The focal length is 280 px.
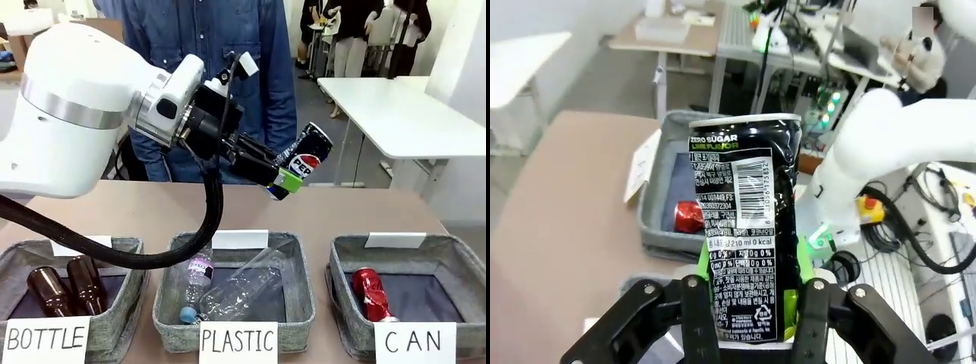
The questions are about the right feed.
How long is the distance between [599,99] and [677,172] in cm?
192.5

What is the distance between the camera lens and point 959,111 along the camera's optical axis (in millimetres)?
310

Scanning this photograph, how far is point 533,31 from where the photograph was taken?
150.7 cm

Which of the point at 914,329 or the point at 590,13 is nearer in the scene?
the point at 914,329

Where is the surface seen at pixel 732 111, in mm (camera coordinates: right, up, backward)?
(-2, 503, -1802)

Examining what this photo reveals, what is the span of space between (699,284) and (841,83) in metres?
2.04

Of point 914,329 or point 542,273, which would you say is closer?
point 542,273

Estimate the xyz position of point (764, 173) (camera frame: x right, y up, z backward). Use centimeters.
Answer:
(1.3, 0.5, -11.1)

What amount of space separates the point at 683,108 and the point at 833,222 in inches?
68.26

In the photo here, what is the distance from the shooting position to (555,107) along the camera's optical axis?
1951 millimetres

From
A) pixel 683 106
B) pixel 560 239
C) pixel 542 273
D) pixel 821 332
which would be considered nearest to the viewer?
pixel 821 332

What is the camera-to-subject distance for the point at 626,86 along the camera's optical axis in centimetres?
221.2

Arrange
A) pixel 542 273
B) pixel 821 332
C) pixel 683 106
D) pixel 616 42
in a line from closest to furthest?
1. pixel 821 332
2. pixel 542 273
3. pixel 616 42
4. pixel 683 106

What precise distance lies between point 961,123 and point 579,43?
2.97 meters

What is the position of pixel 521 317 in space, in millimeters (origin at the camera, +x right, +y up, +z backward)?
(-367, -231, -337)

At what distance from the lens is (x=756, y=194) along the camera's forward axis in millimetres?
113

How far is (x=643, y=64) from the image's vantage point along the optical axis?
8.129 ft

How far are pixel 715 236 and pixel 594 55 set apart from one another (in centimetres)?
316.0

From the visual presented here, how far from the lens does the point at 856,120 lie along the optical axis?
44.9 cm

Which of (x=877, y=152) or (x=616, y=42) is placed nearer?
(x=877, y=152)

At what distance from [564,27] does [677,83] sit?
126.4cm

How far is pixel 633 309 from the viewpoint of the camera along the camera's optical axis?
0.09 metres

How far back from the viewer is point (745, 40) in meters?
1.52
